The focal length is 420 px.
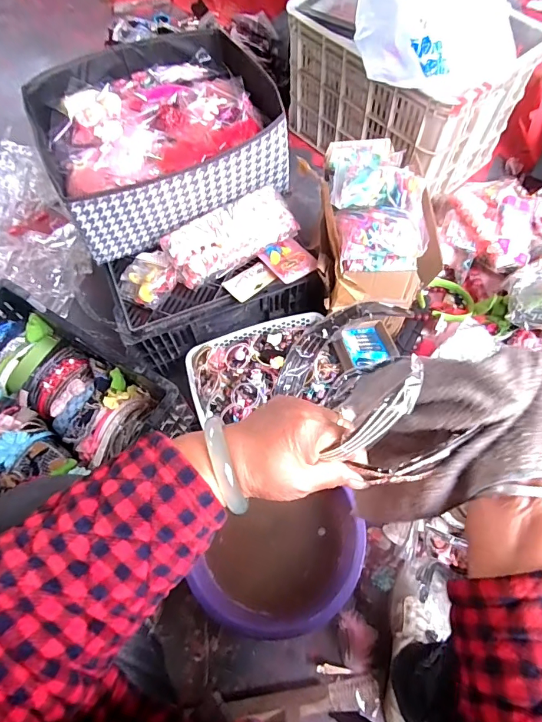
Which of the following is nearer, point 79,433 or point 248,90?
point 79,433

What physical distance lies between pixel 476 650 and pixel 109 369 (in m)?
0.653

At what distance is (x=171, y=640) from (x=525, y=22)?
1.417 meters

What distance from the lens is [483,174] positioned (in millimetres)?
1173

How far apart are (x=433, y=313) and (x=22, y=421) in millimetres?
815

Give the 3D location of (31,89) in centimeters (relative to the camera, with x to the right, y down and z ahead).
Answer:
(-42.9, -48.7, 75.3)

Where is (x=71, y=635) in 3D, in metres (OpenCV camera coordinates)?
(-0.122, 0.168, 0.258)

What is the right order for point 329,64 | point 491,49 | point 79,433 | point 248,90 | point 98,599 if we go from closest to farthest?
point 98,599 → point 79,433 → point 248,90 → point 491,49 → point 329,64

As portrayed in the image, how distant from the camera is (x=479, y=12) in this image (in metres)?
0.823

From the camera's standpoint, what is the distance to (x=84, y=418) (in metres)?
0.705

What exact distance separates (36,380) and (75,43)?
1.402m

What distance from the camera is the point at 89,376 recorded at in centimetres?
74.2

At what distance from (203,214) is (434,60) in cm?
51.9

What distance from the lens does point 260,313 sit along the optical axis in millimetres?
849

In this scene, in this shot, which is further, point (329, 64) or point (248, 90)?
point (329, 64)

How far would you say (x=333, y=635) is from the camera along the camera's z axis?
0.699m

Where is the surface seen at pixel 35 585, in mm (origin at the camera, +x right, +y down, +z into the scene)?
(-144, 137, 257)

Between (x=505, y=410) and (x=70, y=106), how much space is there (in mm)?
837

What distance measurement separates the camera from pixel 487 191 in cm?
101.2

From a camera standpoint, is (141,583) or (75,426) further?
(75,426)

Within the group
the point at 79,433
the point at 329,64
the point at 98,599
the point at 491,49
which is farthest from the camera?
the point at 329,64

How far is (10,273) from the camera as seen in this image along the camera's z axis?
0.962m

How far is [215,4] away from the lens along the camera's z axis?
4.918 feet
